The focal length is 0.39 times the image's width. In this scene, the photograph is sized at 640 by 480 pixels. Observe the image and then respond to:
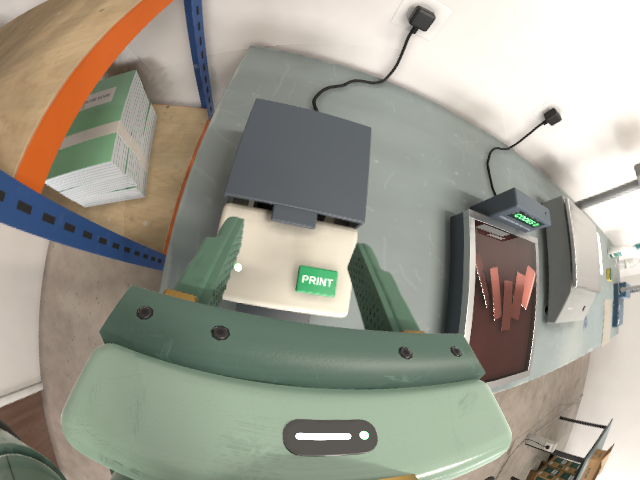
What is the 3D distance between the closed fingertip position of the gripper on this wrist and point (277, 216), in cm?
6.8

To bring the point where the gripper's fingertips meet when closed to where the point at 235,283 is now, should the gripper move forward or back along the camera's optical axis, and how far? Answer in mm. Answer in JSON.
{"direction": "forward", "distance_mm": 52}

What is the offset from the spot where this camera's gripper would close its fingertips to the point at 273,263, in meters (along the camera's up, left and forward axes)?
(-0.018, 0.027, 0.064)

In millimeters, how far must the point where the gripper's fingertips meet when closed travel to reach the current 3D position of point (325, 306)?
90

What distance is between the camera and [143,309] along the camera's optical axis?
5.1 cm

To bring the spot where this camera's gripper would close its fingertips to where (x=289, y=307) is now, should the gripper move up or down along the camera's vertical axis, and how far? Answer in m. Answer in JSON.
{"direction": "down", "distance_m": 0.056}

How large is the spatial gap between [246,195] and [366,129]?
0.149 metres

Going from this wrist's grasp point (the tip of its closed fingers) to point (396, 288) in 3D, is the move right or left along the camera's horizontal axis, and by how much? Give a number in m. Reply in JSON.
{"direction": "right", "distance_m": 0.051}

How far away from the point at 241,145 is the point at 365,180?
125 millimetres

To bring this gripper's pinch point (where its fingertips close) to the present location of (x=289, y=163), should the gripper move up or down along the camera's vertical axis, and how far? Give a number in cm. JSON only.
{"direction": "up", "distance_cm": 7.4}

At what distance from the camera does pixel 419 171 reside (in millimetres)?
404

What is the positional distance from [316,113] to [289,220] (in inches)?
4.87

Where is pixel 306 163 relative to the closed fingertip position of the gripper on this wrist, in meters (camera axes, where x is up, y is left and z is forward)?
(0.075, 0.000, 0.076)

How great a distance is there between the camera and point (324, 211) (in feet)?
0.731

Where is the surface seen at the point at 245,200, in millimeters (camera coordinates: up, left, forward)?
(40, 76, 245)

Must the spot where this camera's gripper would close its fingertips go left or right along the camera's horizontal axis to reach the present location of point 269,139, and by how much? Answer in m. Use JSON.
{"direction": "left", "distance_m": 0.035}

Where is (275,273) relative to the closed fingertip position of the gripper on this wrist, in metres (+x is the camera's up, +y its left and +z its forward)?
(-0.026, 0.026, 0.062)

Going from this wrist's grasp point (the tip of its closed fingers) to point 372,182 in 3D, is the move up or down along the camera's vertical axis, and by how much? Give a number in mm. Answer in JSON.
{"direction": "up", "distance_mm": 92}

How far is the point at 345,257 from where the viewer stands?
0.233 meters

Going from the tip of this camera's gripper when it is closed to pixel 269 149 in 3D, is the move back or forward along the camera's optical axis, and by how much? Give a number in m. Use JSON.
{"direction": "forward", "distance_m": 0.070}
